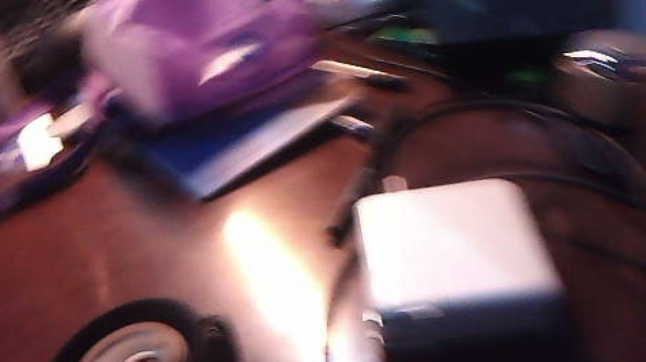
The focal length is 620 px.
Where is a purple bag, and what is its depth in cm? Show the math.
Position in the image: (191, 42)
Opposite edges: (101, 72), (304, 6)
Span in pixels = √((304 − 101)² + (72 − 6)²) = 213 px
Actual span ≈ 15.3 cm
Distance = focal length × actual span / span in pixels = 620 × 15.3 / 213 = 44.5 cm
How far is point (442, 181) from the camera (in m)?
0.375
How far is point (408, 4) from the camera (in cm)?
57.0
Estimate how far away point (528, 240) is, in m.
0.281
